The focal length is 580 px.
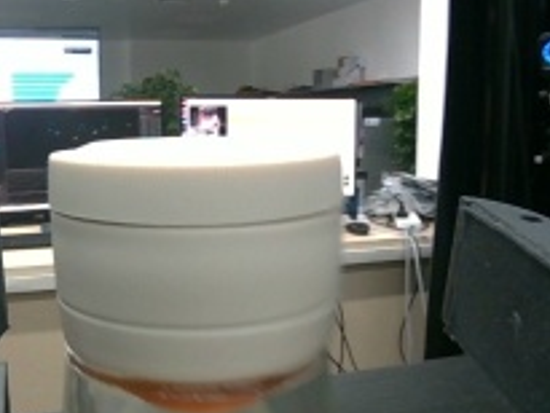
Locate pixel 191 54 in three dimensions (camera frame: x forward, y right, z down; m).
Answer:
(5.724, -0.837, -1.518)

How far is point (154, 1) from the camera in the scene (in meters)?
4.586

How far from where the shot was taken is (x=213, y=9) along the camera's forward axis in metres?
4.884

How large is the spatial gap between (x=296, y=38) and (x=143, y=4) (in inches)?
63.63

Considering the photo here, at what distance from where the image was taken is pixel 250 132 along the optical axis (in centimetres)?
178.0

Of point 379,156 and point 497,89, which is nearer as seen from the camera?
point 497,89

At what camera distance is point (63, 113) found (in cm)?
152.7

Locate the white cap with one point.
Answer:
(194, 250)

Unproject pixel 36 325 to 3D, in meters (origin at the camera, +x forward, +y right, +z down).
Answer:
(1.284, -0.551, 0.278)

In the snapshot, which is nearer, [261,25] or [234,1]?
[234,1]

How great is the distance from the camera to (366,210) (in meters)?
1.890

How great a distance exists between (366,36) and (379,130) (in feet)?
3.525

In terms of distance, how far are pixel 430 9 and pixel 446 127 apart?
3.499 feet

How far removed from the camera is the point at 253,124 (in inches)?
70.05

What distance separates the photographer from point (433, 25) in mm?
2163

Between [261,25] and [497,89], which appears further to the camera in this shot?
[261,25]

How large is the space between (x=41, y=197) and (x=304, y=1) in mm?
3859

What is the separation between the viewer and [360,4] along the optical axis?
505.8 cm
